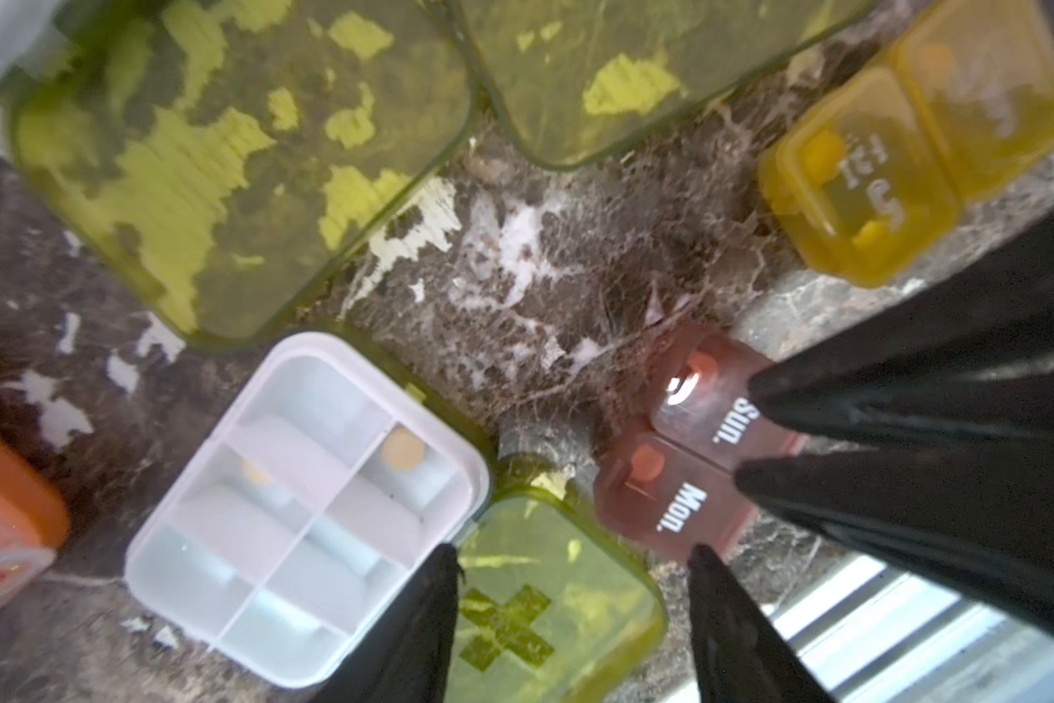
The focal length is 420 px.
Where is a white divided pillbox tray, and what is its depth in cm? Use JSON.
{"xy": [309, 506], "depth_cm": 10.8}
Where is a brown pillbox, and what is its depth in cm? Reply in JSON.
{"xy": [688, 460], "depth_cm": 10.9}
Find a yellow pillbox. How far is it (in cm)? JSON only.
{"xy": [898, 145], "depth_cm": 9.3}
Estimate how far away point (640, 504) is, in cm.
11.1
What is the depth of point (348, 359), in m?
0.108
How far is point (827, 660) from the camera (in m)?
0.156
